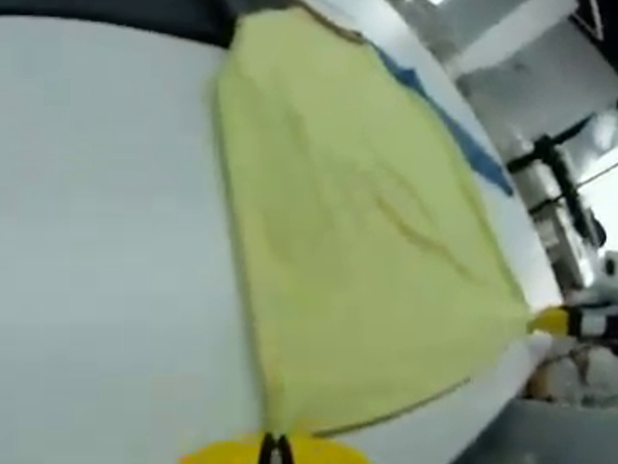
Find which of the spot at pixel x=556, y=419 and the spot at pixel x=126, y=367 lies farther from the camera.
Seen from the camera, of the spot at pixel x=556, y=419 and the spot at pixel x=126, y=367 the further one is the spot at pixel x=556, y=419.

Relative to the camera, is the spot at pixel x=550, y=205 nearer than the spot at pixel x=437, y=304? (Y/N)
N

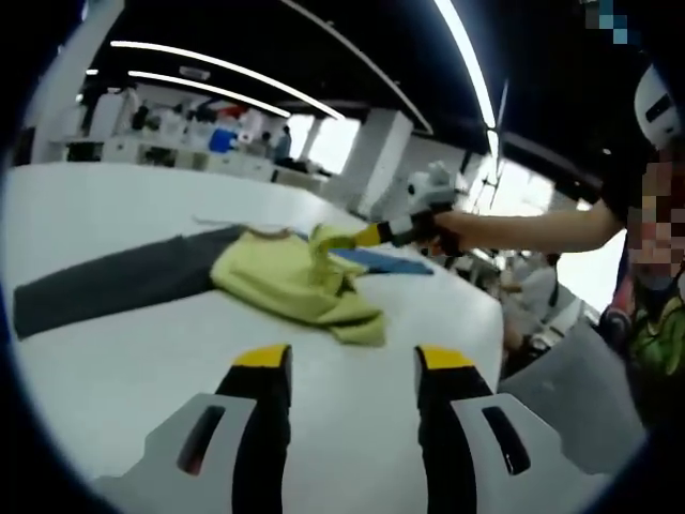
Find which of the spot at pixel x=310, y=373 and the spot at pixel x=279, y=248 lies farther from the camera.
Seen from the camera, of the spot at pixel x=310, y=373 and the spot at pixel x=279, y=248 the further one is the spot at pixel x=279, y=248.

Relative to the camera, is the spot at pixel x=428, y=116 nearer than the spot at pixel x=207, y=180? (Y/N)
N

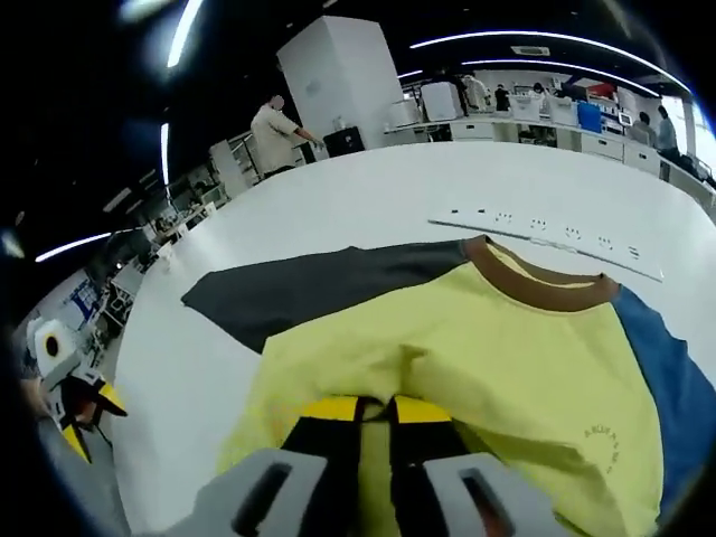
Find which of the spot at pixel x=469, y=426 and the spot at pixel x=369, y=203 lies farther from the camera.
Seen from the camera, of the spot at pixel x=469, y=426 and the spot at pixel x=369, y=203 the further one is the spot at pixel x=369, y=203.

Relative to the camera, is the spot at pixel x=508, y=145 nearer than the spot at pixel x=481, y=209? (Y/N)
N

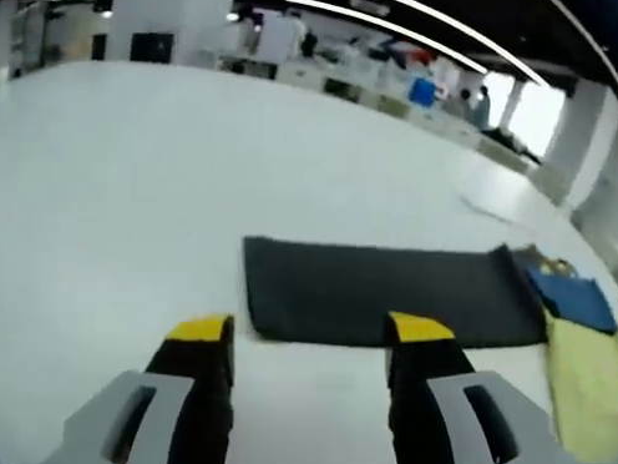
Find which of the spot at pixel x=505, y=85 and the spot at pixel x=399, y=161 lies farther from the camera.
Seen from the camera, of the spot at pixel x=505, y=85 and the spot at pixel x=399, y=161 the further one is the spot at pixel x=505, y=85.

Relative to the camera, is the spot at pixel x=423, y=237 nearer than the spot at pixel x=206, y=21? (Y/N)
Y

